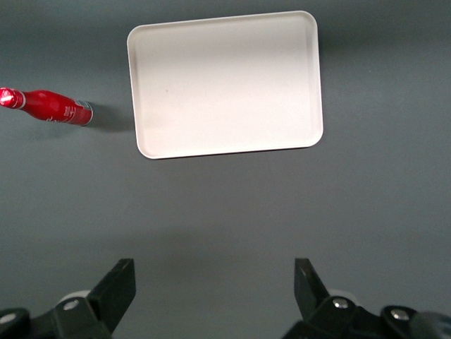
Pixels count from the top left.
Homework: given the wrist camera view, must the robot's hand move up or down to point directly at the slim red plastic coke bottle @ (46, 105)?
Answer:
up
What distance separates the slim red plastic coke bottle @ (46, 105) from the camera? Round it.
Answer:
0.44 m
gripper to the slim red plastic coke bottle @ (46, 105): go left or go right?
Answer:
left
